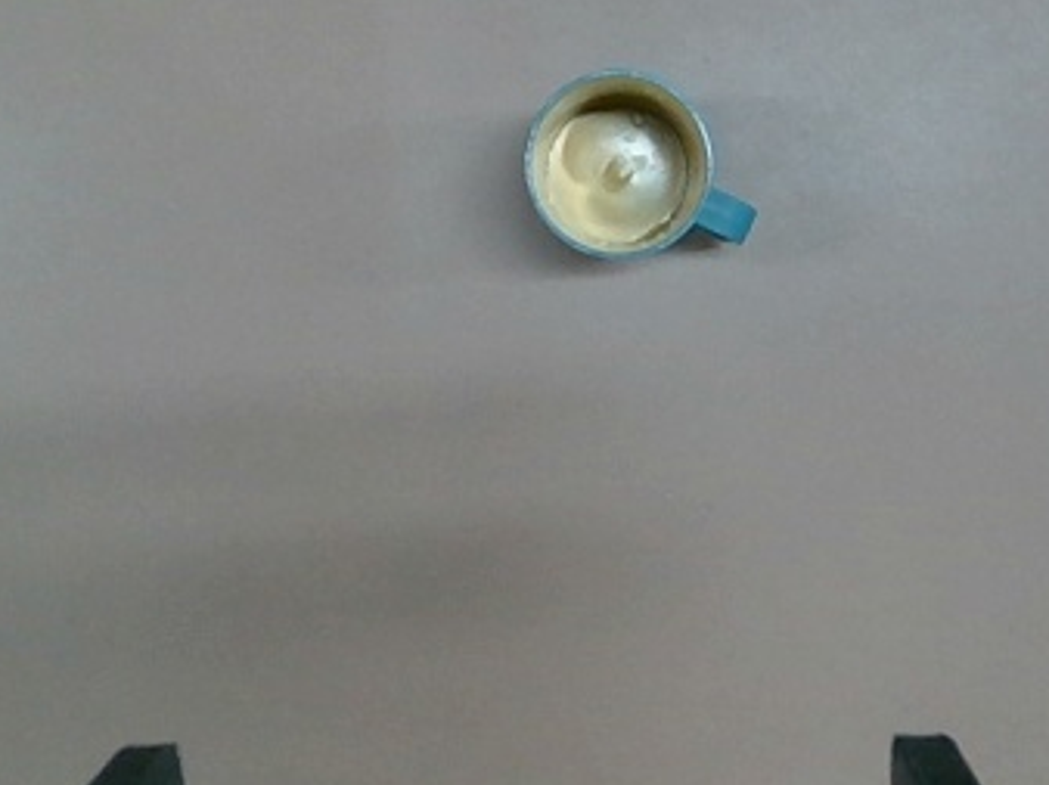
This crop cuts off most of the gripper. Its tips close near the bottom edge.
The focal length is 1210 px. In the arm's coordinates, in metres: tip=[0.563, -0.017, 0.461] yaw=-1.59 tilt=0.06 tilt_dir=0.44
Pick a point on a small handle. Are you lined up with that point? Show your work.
Small handle: at (724, 218)
Where the gripper would land: (615, 387)
Offset right in the picture ≈ 0.054 m
Offset up in the picture ≈ 0.085 m
Picture right, in the arm's axes = (cos(yaw), sin(yaw)) = (cos(-1.59), sin(-1.59)) = (-0.019, -1.000)
Picture up, in the arm's axes = (-sin(yaw), cos(yaw)) = (1.000, -0.019)
Move = offset right * picture right + offset up * picture up = 0.054 * (-0.019, -1.000) + 0.085 * (1.000, -0.019) = (0.084, -0.056) m
Goal = tip + move = (0.563, -0.017) + (0.084, -0.056) = (0.647, -0.073) m
Distance to move = sqrt(0.084^2 + (-0.056)^2) = 0.101 m
Lined up (within 0.02 m)? 0.101 >= 0.02, so no
